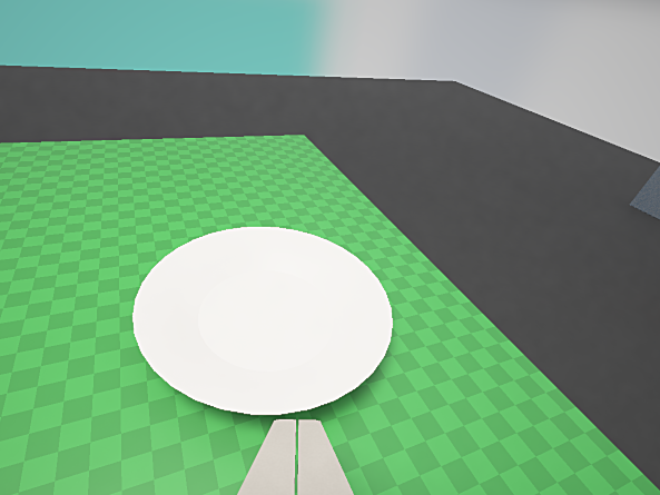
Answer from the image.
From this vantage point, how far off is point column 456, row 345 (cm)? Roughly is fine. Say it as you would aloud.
Twenty-four centimetres

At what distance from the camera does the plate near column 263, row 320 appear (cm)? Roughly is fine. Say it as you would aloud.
Twenty-three centimetres

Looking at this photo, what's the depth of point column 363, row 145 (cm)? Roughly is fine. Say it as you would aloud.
Two hundred eighty-eight centimetres

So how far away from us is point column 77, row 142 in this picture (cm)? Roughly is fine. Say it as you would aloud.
Forty centimetres

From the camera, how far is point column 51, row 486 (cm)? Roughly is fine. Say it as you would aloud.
Fourteen centimetres

